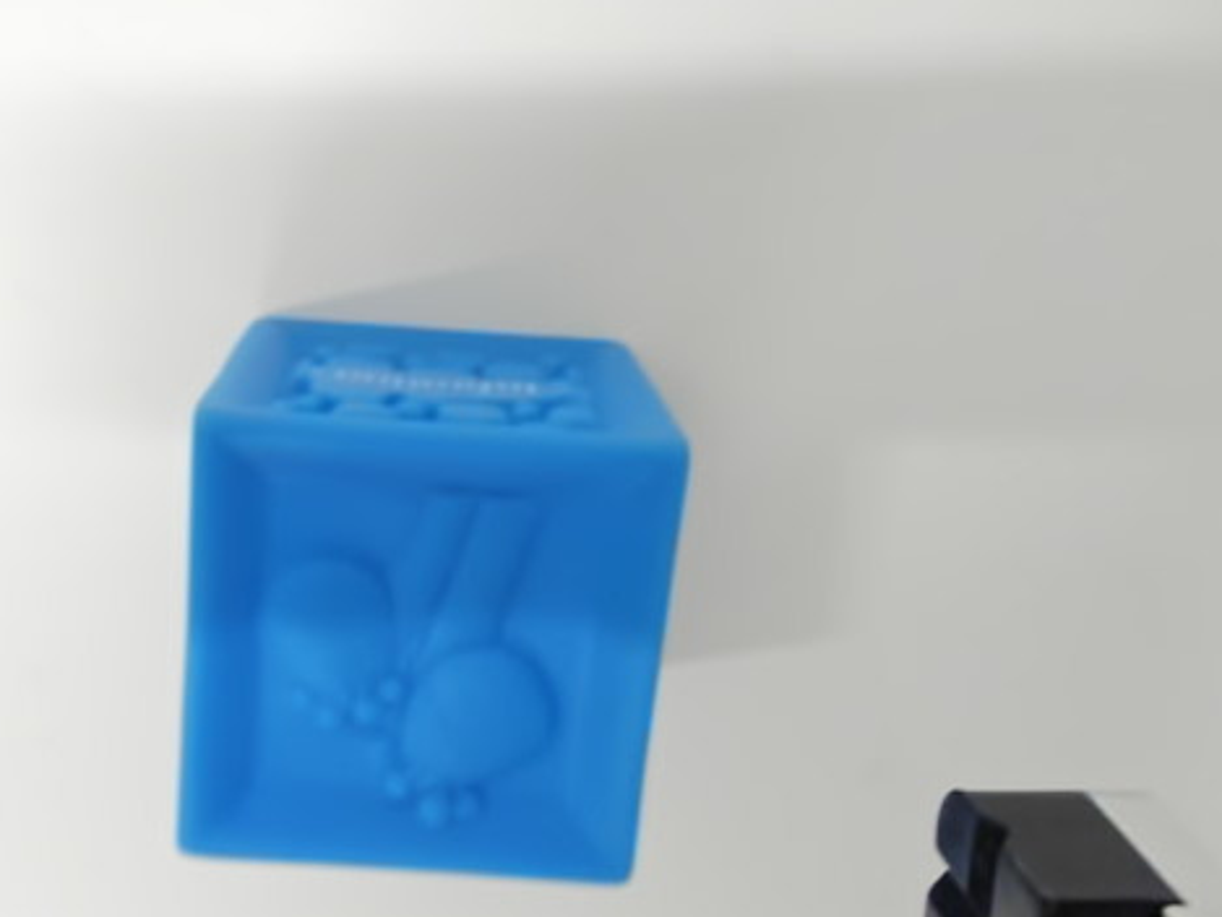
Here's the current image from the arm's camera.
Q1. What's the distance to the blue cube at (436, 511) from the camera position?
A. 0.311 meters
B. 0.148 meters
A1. B.

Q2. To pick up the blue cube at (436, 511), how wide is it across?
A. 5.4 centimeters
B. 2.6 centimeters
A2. A.

